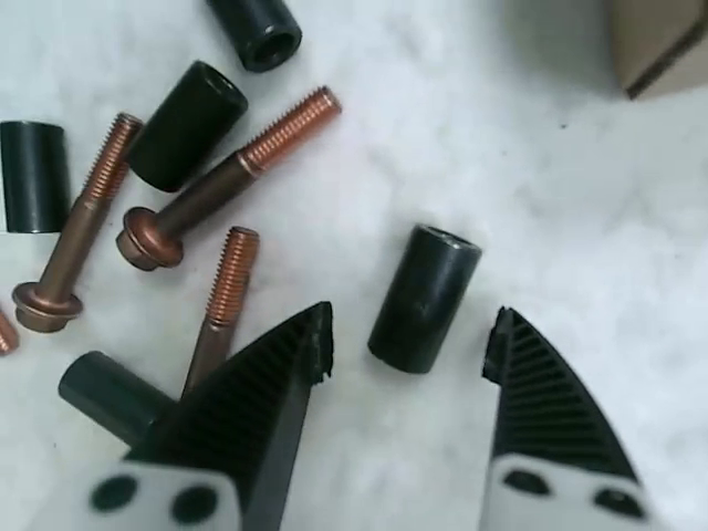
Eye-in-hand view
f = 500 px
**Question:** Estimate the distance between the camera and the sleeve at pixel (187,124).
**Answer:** 130 mm, roughly.

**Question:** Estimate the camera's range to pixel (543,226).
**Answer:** I'd say 118 mm.

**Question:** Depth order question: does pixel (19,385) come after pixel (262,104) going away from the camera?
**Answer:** yes

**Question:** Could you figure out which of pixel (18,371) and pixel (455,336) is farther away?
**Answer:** Pixel (18,371) is further away.

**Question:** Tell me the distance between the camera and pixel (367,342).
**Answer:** 135 mm from the camera.

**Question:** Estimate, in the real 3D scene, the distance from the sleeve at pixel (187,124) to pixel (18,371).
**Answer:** Roughly 119 mm in a straight line.

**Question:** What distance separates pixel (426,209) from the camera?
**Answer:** 127 mm or so.

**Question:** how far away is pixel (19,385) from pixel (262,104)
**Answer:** Roughly 137 mm in a straight line.

